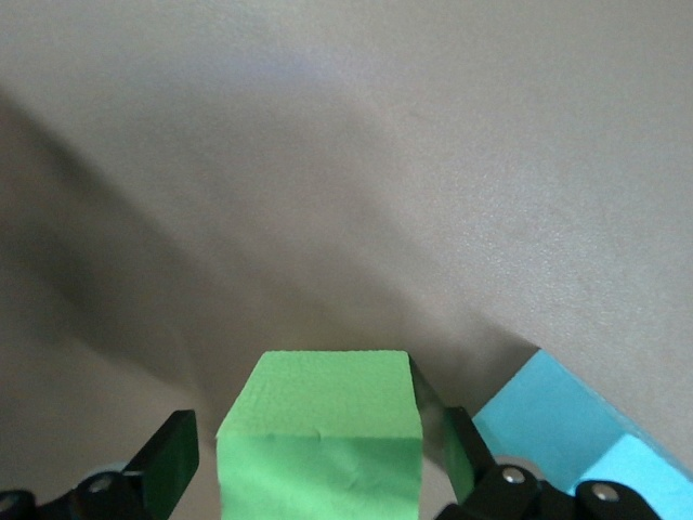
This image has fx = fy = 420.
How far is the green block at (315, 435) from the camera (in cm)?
11.9
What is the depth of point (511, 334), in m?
0.17
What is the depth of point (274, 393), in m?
0.14
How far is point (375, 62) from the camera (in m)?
0.15
